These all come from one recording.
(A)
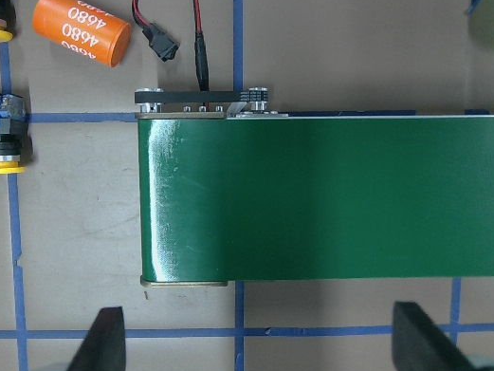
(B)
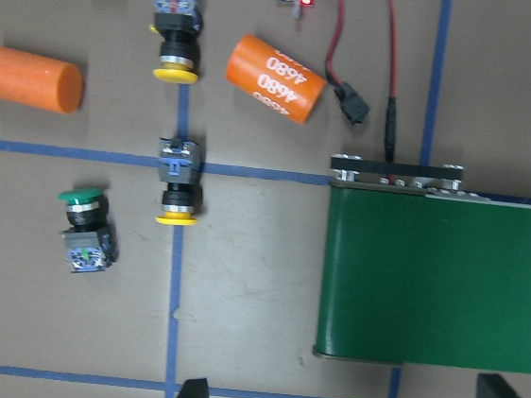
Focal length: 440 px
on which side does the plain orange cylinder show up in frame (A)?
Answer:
left
